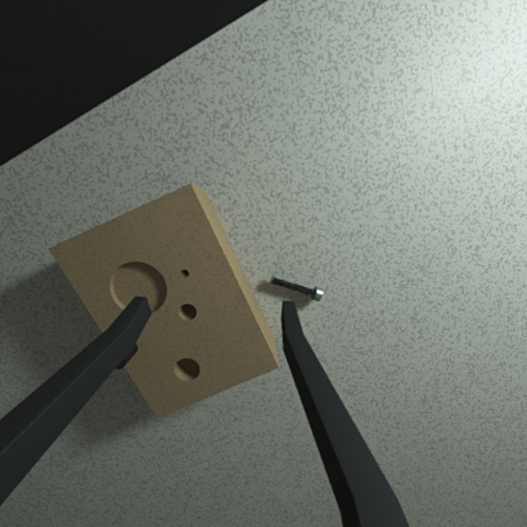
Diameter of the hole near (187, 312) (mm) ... 15 mm
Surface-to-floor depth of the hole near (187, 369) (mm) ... 15 mm
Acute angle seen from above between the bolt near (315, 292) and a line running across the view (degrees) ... 18°
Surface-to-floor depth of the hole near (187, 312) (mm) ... 14 mm
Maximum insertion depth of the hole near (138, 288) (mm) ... 5 mm
